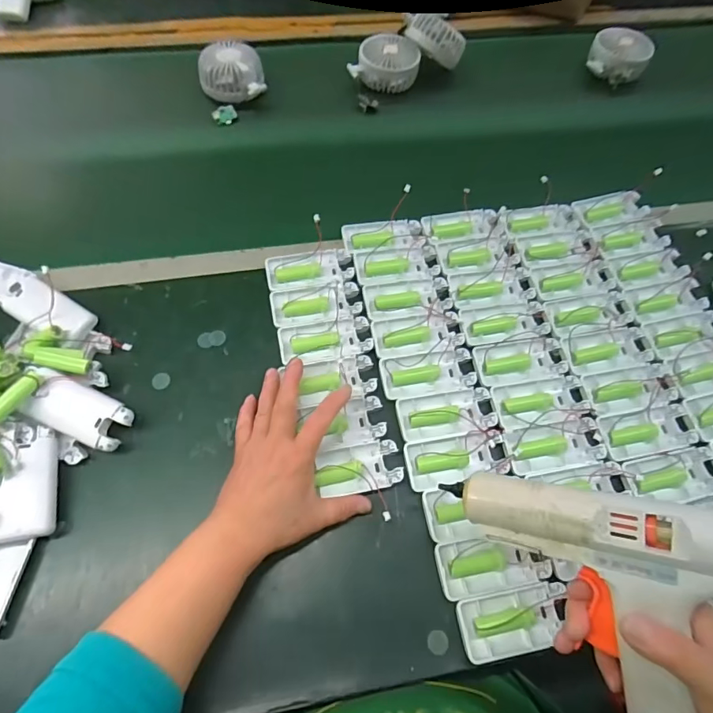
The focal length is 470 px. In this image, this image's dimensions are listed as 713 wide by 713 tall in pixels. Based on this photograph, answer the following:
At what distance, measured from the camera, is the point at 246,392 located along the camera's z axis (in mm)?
474

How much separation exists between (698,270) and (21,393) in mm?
723

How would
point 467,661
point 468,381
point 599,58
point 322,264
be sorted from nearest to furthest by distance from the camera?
point 467,661, point 468,381, point 322,264, point 599,58

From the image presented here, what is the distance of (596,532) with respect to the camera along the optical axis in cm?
30.7

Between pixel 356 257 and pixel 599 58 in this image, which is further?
pixel 599 58

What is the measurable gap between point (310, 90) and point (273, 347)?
435 mm

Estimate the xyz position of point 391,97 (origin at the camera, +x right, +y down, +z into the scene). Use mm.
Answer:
(54, -398, 725)

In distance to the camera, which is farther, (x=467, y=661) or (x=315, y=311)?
(x=315, y=311)

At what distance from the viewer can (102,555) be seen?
40.6 cm

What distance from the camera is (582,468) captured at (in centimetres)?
44.9

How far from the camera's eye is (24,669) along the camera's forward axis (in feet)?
1.194

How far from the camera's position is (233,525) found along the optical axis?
0.365 metres

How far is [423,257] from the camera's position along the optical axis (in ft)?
1.798

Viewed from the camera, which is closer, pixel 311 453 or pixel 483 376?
pixel 311 453

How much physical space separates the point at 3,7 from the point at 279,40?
1.344 feet

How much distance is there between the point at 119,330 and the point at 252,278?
5.87 inches

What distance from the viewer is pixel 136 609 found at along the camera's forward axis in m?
0.323

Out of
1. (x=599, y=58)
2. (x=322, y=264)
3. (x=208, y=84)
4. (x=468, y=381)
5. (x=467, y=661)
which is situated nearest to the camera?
(x=467, y=661)

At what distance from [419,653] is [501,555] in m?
0.104

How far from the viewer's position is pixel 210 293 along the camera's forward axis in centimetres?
52.4

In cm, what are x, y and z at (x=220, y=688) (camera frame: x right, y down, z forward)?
(-10.7, 26.1, 37.1)

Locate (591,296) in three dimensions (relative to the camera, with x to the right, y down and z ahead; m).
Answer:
(0.273, -0.069, 0.548)

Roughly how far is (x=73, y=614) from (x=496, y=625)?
0.342 metres
